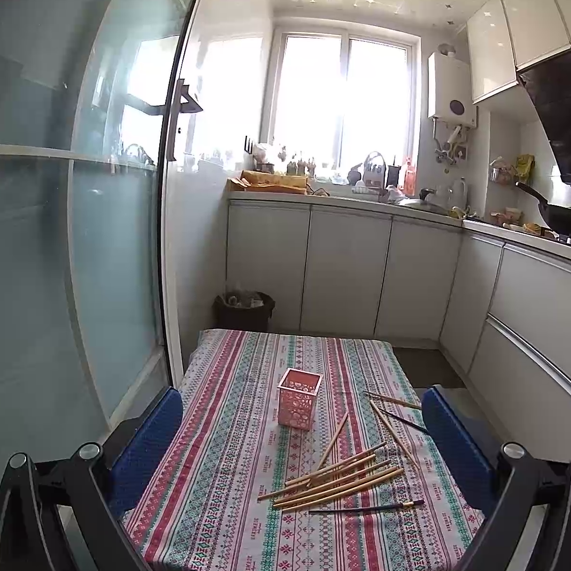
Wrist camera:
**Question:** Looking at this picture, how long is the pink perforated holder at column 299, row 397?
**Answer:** I'd put the pink perforated holder at column 299, row 397 at 12.5 cm.

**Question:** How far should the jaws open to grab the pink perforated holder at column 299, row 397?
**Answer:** The pink perforated holder at column 299, row 397: about 7.6 cm.

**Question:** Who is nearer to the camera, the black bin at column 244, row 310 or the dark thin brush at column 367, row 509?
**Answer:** The dark thin brush is the nearer one.

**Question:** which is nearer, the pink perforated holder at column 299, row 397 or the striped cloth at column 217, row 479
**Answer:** Pretty sure it's the striped cloth.

